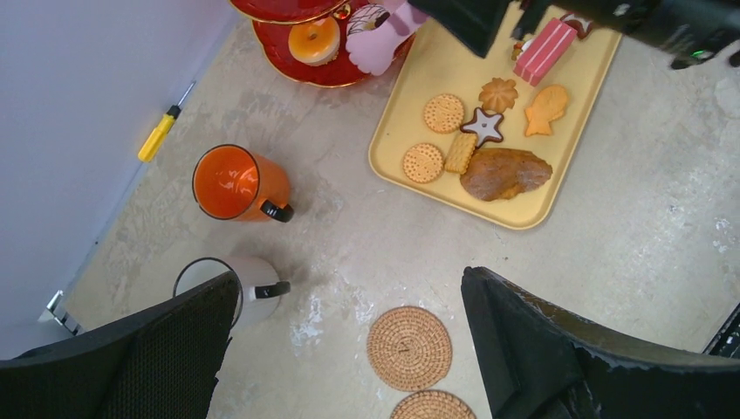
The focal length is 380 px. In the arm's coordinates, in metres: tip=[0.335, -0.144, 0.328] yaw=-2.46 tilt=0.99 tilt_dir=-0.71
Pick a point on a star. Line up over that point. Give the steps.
Star: pixel (484, 124)
Spot straight below the gripper: (435, 267)
Offset right in the picture ≈ 0.062 m
Offset up in the picture ≈ 0.167 m
Picture right, in the arm's axes = (cos(yaw), sin(yaw)) = (cos(-2.46), sin(-2.46)) = (-0.777, -0.630)
Picture up, in the arm's axes = (-sin(yaw), cos(yaw)) = (0.630, -0.777)
Move = offset right × picture right + offset up × picture up = 0.062 × (-0.777, -0.630) + 0.167 × (0.630, -0.777) = (0.057, -0.169) m
Goal = tip + move = (0.335, -0.144) + (0.057, -0.169) = (0.392, -0.313) m
Length of the move = √(0.057² + (-0.169)²) = 0.178 m
Lined up already (within 0.02 m)? 0.178 ≥ 0.02, so no
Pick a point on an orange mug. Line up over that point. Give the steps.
Orange mug: pixel (240, 182)
Spot straight below the gripper: (435, 267)
Offset right in the picture ≈ -0.242 m
Offset up in the picture ≈ 0.106 m
Picture right, in the arm's axes = (cos(yaw), sin(yaw)) = (cos(-2.46), sin(-2.46)) = (-0.777, -0.630)
Picture up, in the arm's axes = (-sin(yaw), cos(yaw)) = (0.630, -0.777)
Move = offset right × picture right + offset up × picture up = -0.242 × (-0.777, -0.630) + 0.106 × (0.630, -0.777) = (0.255, 0.070) m
Goal = tip + move = (0.335, -0.144) + (0.255, 0.070) = (0.590, -0.074) m
Length of the move = √(0.255² + 0.070²) = 0.264 m
Lined up already (within 0.02 m)? 0.264 ≥ 0.02, so no
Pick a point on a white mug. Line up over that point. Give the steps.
White mug: pixel (263, 287)
Spot straight below the gripper: (435, 267)
Offset right in the picture ≈ -0.176 m
Offset up in the picture ≈ -0.022 m
Picture right, in the arm's axes = (cos(yaw), sin(yaw)) = (cos(-2.46), sin(-2.46)) = (-0.777, -0.630)
Picture up, in the arm's axes = (-sin(yaw), cos(yaw)) = (0.630, -0.777)
Move = offset right × picture right + offset up × picture up = -0.176 × (-0.777, -0.630) + (-0.022) × (0.630, -0.777) = (0.123, 0.128) m
Goal = tip + move = (0.335, -0.144) + (0.123, 0.128) = (0.458, -0.016) m
Length of the move = √(0.123² + 0.128²) = 0.178 m
Lined up already (within 0.02 m)? 0.178 ≥ 0.02, so no
